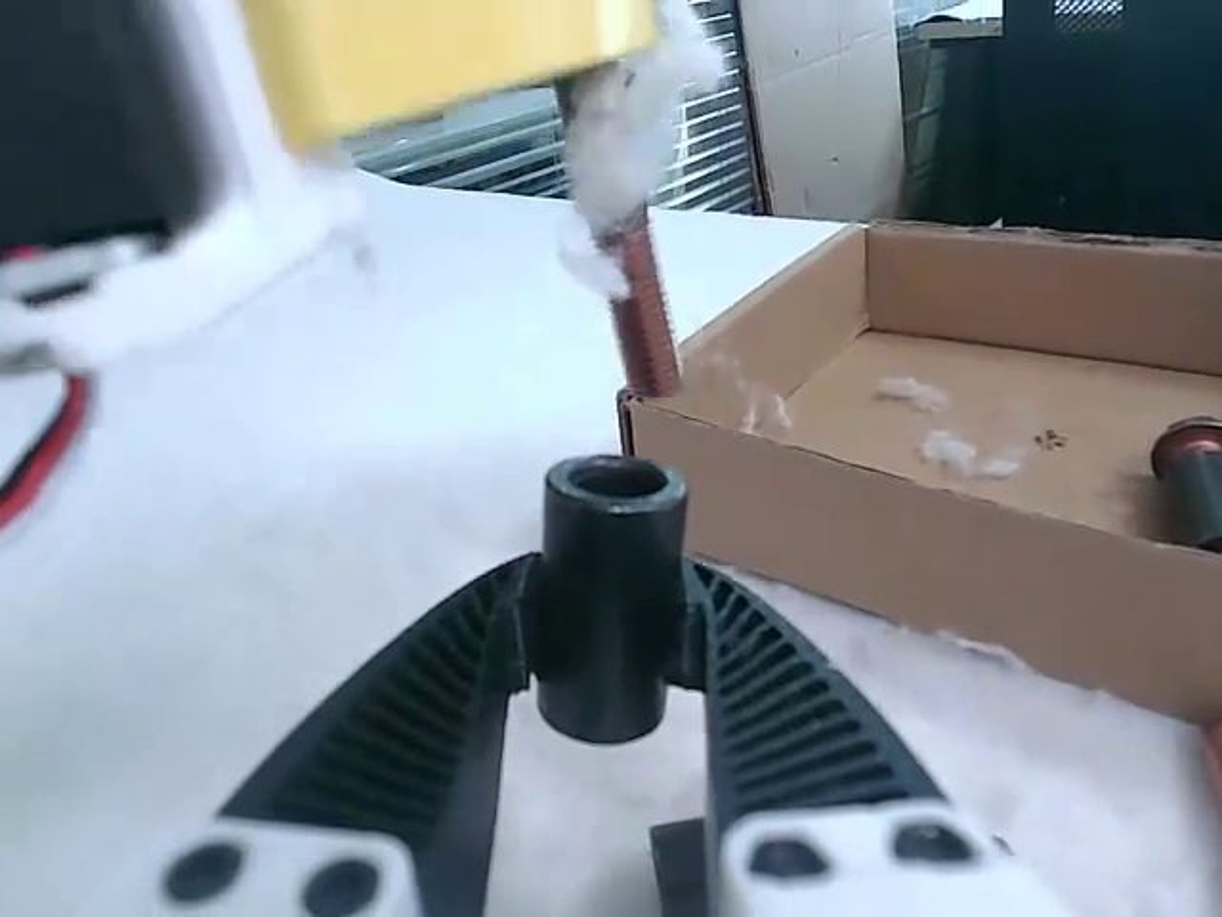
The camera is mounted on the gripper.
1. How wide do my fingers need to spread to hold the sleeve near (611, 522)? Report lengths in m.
I'd estimate 0.022 m.
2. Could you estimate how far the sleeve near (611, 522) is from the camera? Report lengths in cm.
It's roughly 11.8 cm from the lens.
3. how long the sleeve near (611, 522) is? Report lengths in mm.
I'd put the sleeve near (611, 522) at 43 mm.
